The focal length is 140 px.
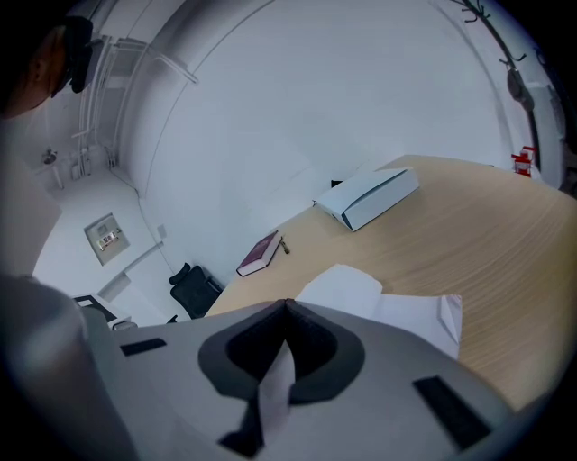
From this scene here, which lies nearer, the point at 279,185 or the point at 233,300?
the point at 233,300

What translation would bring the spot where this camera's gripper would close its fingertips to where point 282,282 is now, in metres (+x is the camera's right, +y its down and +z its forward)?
(-0.005, 0.075, 0.232)

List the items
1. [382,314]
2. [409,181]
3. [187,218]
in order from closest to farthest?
[382,314] < [409,181] < [187,218]

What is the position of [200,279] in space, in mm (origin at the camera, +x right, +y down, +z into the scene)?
(-1027, 559, 1410)

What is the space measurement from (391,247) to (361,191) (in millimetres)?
174

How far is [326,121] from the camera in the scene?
0.567 m

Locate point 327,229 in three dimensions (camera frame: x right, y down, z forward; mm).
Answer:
(131, -11, 433)

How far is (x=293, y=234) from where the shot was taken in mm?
609

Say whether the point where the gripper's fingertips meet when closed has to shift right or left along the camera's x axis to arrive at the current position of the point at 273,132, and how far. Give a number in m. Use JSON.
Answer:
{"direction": "left", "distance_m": 0.070}

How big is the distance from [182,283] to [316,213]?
1.724 m

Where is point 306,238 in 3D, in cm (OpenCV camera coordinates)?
(7.0, 2.0, 48.2)

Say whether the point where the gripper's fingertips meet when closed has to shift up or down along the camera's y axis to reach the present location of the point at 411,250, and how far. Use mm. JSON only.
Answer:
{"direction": "up", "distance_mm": 24}

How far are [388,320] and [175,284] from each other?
201.1 cm

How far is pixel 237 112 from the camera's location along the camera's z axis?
0.635 m

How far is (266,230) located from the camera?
1.014 metres

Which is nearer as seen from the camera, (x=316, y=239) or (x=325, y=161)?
(x=316, y=239)

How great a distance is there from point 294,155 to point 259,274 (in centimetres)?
64.3

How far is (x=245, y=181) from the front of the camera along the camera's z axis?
0.859m

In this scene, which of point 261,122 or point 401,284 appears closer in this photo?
point 401,284

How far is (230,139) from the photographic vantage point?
732mm

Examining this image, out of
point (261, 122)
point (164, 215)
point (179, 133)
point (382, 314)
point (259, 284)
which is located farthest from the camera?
point (164, 215)

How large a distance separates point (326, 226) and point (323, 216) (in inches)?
4.53

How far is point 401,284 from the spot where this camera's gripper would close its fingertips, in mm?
162

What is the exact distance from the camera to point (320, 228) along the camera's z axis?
477 mm

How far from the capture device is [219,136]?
735mm

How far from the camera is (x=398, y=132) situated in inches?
19.14

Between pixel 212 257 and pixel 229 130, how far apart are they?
1.251 meters
